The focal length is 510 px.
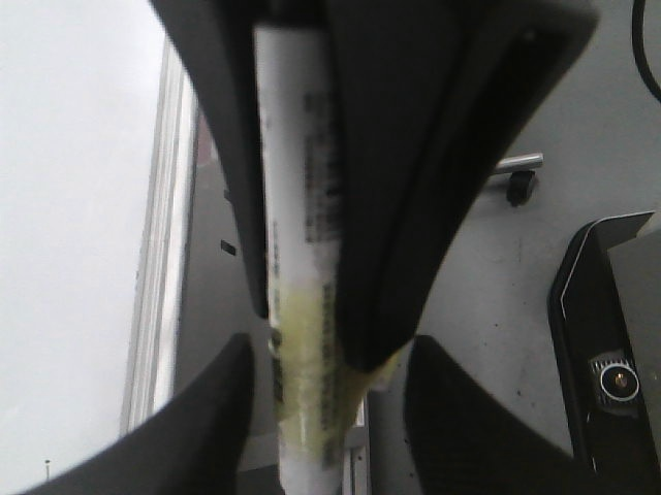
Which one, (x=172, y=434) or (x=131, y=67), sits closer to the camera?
(x=172, y=434)

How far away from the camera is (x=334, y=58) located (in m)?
0.085

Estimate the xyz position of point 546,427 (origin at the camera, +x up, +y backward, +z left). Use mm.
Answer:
(-368, -942, -396)

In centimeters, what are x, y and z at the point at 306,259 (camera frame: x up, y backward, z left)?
(-0.6, -10.1, 0.5)

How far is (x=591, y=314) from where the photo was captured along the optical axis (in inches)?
33.55

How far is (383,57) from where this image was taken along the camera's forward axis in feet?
0.258

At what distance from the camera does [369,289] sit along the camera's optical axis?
101 mm

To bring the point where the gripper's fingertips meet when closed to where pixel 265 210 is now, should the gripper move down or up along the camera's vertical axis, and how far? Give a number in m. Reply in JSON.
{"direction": "up", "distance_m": 0.036}

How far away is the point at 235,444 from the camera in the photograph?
0.310 ft

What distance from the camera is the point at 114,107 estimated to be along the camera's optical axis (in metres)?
0.248

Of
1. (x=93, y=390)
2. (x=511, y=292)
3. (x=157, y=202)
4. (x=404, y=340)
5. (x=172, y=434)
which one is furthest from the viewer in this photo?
(x=511, y=292)

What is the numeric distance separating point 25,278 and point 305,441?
155 millimetres

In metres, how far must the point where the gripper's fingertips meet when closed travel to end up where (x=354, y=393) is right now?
0.009

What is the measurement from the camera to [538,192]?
1090 mm

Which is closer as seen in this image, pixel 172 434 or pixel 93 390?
pixel 172 434

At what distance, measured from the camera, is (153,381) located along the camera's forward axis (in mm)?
215

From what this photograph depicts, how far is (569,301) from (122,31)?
870 millimetres

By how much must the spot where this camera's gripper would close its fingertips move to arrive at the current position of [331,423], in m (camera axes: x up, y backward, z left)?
(-0.012, 0.000, 0.000)

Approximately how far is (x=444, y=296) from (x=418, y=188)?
1.029 meters

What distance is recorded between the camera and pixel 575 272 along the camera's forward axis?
0.917 meters

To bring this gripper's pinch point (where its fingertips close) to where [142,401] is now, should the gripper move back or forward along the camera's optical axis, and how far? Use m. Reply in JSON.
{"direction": "forward", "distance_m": 0.096}

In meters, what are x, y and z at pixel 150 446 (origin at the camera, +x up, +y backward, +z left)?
(-0.030, -0.070, 0.024)

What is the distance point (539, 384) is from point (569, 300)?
178mm

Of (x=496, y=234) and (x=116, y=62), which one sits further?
(x=496, y=234)

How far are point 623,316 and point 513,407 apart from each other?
294 millimetres

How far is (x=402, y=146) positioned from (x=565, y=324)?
946mm

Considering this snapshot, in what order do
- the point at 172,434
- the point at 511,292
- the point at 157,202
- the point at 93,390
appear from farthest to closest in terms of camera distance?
the point at 511,292 > the point at 157,202 > the point at 93,390 > the point at 172,434
